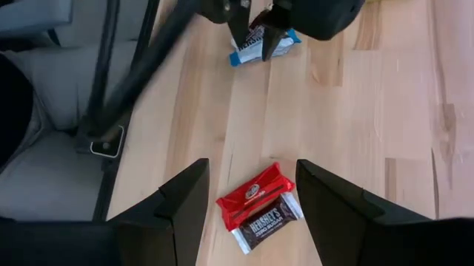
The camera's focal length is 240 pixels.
Operator: Gripper vs the red candy in the camera picture: move up or move down to point straight at it?
(a) up
(b) down
Robot: b
Operator: Is the red candy further left than the gripper is?
(a) No
(b) Yes
Robot: a
Operator: Would the hand remain short of the red candy following a 70 mm forward move along its axis?
(a) Yes
(b) No
Robot: a
